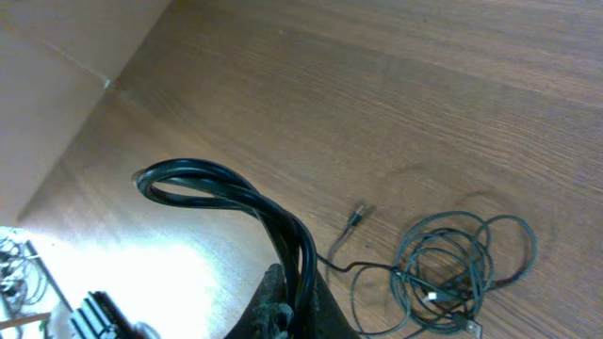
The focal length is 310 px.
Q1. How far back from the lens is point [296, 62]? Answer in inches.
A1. Approximately 21.2 in.

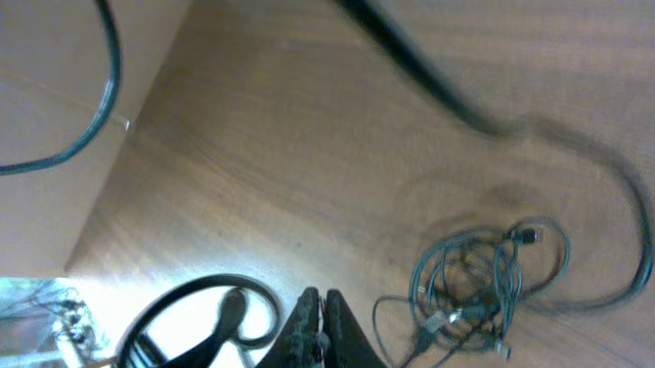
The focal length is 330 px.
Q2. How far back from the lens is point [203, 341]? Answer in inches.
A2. Approximately 19.8 in.

